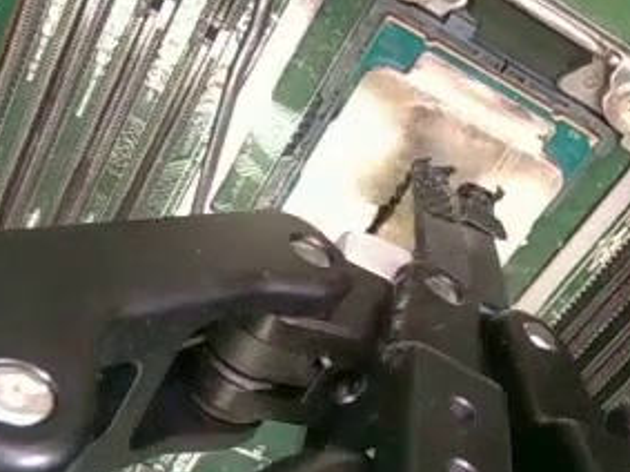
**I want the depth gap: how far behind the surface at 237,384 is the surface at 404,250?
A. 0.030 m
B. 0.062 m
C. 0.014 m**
A.

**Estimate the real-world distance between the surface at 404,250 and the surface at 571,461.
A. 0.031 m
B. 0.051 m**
B.

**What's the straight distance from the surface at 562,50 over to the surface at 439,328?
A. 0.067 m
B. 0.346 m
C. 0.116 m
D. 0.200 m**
A.

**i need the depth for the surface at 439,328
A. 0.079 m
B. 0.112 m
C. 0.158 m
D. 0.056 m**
B.

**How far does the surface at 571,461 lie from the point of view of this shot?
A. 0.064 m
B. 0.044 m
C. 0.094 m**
C.

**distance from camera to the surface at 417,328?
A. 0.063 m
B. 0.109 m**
B.

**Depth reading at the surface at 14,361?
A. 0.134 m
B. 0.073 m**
B.

